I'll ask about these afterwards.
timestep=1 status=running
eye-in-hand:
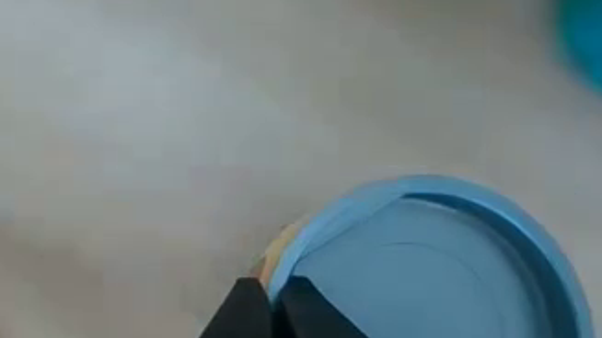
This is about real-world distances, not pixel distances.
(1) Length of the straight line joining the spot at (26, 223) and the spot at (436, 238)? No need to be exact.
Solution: ~9 inches
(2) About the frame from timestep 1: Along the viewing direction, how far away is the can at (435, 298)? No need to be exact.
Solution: ~5 inches
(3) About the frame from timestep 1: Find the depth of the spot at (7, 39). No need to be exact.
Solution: ~12 inches
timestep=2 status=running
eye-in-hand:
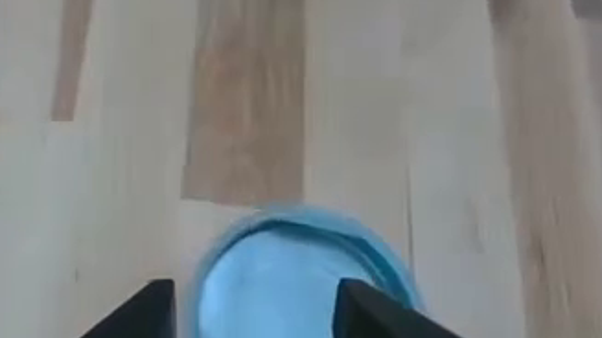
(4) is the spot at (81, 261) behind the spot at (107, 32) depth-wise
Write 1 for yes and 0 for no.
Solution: 0
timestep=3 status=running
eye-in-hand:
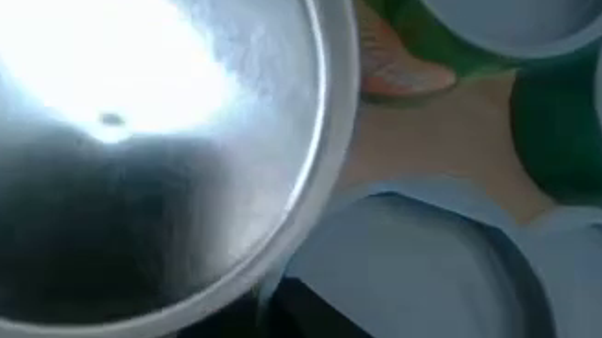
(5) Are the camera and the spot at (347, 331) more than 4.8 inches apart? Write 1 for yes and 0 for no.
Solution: 0
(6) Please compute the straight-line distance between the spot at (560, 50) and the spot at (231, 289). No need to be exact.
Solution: ~4 inches
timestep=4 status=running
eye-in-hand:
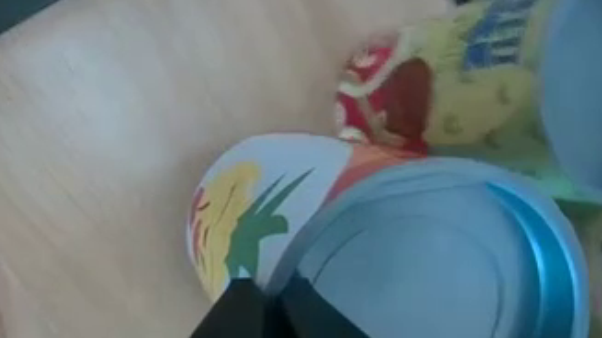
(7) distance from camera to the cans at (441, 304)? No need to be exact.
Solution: ~5 inches
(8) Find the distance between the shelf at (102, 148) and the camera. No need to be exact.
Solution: ~7 inches
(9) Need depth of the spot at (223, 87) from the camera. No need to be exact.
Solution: ~8 inches
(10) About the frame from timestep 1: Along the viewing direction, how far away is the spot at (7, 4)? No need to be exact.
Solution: ~12 inches
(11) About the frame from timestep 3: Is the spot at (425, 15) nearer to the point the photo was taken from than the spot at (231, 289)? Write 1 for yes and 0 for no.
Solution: 0
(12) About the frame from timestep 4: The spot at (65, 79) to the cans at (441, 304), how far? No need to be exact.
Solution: ~5 inches
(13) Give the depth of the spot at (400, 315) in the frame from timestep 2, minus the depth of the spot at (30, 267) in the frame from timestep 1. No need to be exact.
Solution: -8 inches
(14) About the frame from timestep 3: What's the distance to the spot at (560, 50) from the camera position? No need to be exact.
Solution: ~6 inches
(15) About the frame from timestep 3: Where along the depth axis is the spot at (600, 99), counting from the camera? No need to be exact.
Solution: ~7 inches
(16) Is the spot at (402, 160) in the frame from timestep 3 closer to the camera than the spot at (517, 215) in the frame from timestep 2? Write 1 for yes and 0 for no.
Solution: 1
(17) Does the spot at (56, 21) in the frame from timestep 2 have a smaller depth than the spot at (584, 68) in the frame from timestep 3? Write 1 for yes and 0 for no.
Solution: 0
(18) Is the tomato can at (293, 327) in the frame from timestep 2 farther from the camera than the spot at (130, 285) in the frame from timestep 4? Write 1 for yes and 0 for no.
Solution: 0
